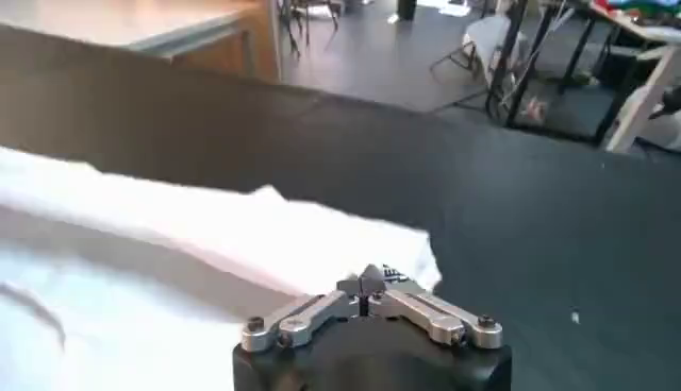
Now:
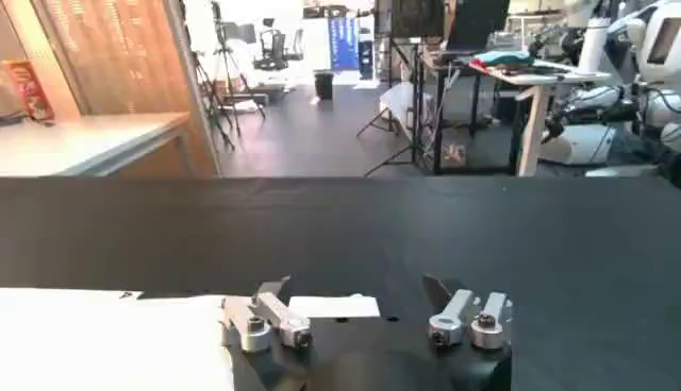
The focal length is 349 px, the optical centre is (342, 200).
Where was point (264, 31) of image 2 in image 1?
out of view
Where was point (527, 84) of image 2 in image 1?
[658, 41]
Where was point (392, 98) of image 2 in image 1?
[480, 31]
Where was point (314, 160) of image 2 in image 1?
[379, 86]
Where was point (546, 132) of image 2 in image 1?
[660, 105]
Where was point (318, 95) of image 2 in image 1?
[399, 13]
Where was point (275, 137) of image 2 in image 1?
[344, 52]
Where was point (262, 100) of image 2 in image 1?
[337, 8]
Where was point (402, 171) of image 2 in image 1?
[471, 117]
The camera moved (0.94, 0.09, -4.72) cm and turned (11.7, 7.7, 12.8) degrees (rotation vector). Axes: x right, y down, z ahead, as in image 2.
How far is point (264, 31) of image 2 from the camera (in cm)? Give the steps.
In image 1: out of view, so can't triangulate
Depth by eye: about 575.5 cm
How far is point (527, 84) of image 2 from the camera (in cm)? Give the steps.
In image 1: (658, 41)
Lens distortion: small
Corrected for the turn = (658, 41) rotated by (-11.7, -7.7, -12.8) degrees = (535, 81)
Disparity in x = 535 - 527 = 8 px, too small to triangulate
Depth by eye: about 139.1 cm
